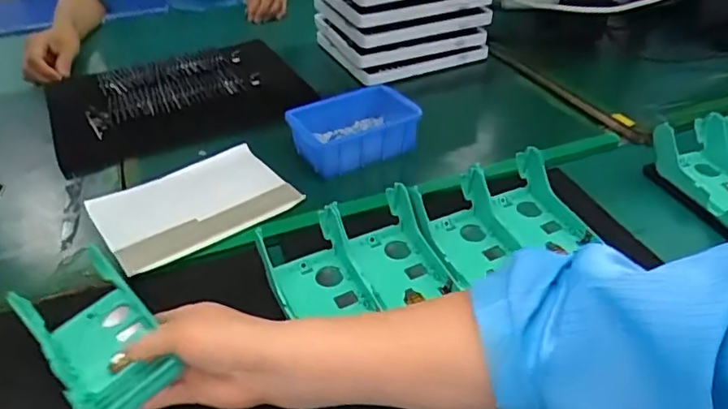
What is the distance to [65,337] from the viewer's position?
1.525 feet

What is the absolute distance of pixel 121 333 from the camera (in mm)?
453

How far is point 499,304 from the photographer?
12.82 inches

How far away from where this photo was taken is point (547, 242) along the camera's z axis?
54.5cm

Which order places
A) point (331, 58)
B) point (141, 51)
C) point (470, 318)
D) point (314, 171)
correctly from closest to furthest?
point (470, 318)
point (314, 171)
point (331, 58)
point (141, 51)

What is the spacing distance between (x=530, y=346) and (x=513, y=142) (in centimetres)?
57.6

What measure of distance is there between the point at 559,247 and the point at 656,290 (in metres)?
0.28

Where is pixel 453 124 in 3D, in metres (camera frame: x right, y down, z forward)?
(0.143, -0.128, 0.862)

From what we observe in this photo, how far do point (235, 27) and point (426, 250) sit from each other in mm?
823

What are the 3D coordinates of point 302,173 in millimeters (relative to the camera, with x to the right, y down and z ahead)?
(-74, -38, 650)

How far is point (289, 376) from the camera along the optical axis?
35.0cm

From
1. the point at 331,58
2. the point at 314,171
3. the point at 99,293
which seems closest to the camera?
the point at 99,293

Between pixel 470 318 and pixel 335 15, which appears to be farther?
pixel 335 15

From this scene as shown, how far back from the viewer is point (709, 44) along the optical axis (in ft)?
2.90

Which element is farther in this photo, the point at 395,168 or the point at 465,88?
the point at 465,88

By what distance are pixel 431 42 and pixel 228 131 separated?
0.34 meters

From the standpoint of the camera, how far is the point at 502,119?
2.727ft

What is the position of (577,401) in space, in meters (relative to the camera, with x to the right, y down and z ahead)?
(0.115, 0.107, 0.292)

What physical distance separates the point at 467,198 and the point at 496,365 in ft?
0.94

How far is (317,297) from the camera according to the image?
0.50m

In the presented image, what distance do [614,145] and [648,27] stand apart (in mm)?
283

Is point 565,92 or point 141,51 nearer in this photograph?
point 565,92

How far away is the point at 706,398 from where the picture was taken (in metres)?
0.25
